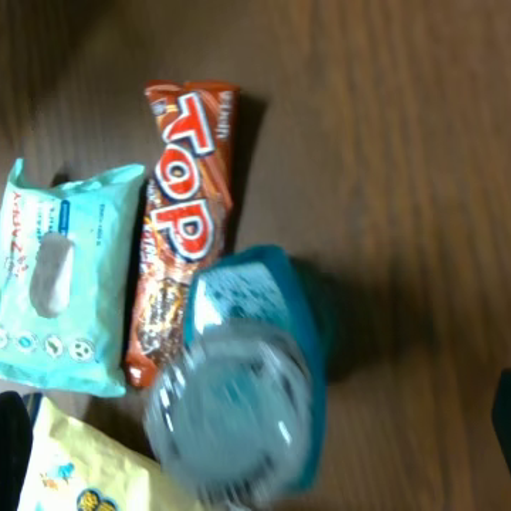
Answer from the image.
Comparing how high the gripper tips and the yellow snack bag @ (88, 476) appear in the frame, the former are higher.
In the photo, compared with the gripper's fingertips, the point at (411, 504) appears lower.
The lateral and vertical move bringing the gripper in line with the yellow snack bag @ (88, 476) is 0.077m left and 0.119m down.
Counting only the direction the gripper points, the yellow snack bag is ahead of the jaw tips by 0.085m.
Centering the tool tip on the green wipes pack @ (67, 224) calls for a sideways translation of 0.092m left.
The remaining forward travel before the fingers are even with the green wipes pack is 0.146m.
